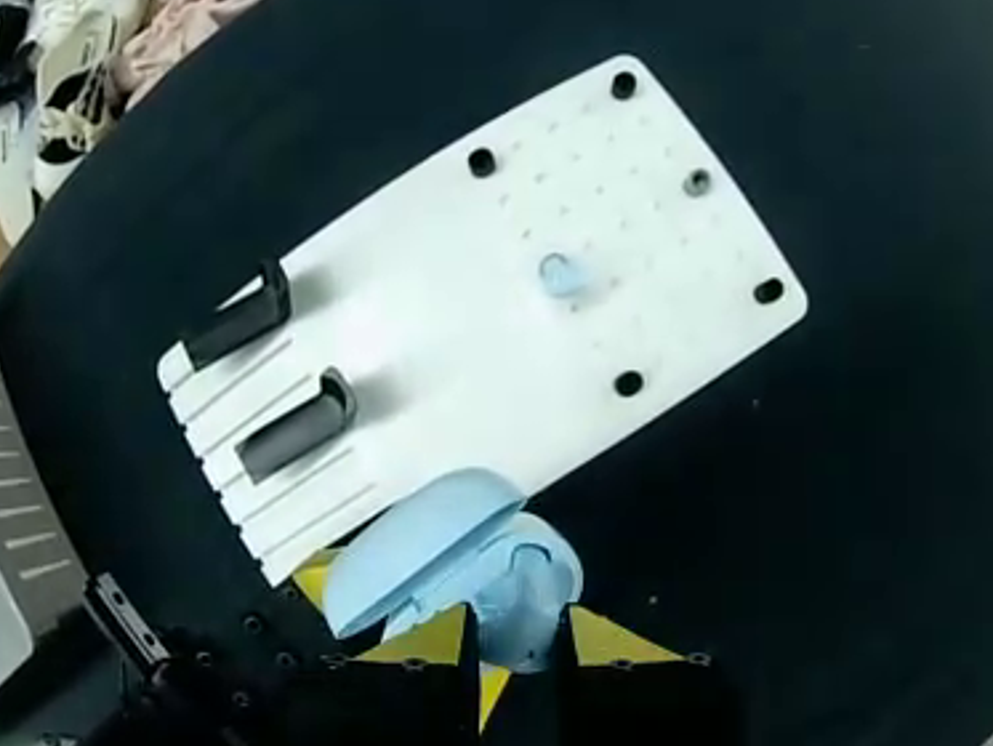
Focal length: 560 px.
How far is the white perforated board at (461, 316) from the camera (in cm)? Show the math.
Physical span: about 15.6 cm
Edges: (381, 191), (561, 472)
Span in pixels = sqrt((561 - 381)^2 + (472 - 191)^2) = 334 px
Distance = focal length * physical span / span in pixels = 560 * 15.6 / 334 = 26.2 cm
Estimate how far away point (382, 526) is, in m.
0.102
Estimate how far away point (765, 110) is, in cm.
24.9
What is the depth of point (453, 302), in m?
0.249
